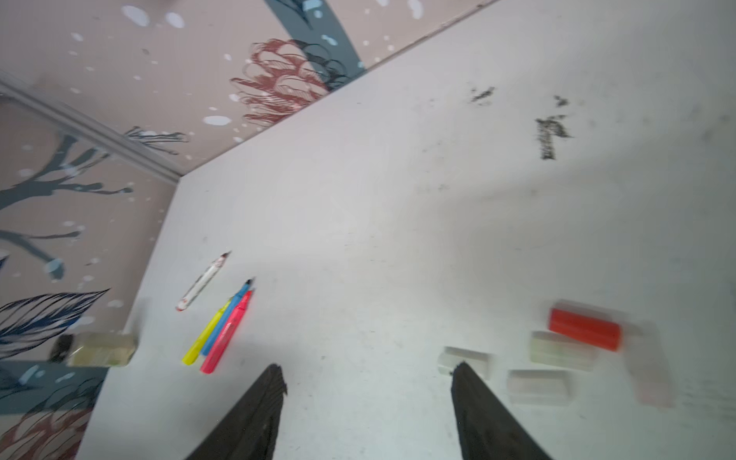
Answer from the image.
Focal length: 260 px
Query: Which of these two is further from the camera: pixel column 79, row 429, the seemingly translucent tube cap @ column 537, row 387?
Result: pixel column 79, row 429
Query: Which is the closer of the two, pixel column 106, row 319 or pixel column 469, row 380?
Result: pixel column 469, row 380
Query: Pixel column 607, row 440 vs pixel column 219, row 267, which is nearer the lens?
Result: pixel column 607, row 440
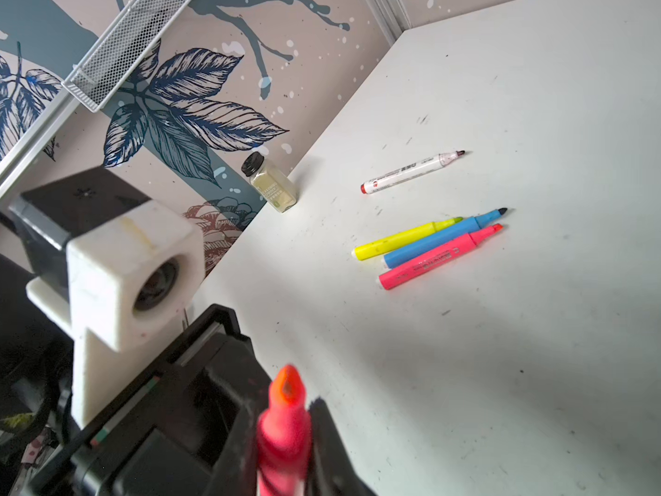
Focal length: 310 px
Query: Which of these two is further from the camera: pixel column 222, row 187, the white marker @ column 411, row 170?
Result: pixel column 222, row 187
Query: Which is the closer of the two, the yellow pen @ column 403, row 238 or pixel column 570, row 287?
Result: pixel column 570, row 287
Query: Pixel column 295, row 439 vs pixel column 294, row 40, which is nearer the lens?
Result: pixel column 295, row 439
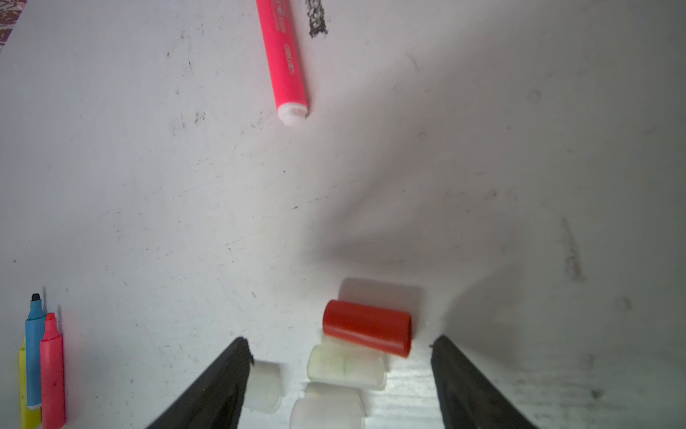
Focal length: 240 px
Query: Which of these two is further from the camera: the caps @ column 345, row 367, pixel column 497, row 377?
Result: the caps @ column 345, row 367
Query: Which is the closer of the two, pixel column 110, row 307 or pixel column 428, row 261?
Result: pixel column 428, row 261
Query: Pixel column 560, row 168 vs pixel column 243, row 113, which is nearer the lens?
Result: pixel column 560, row 168
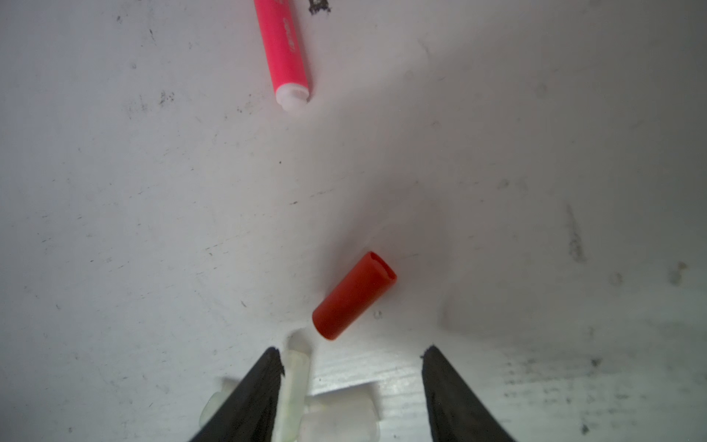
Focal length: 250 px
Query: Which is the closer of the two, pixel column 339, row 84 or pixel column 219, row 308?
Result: pixel column 339, row 84
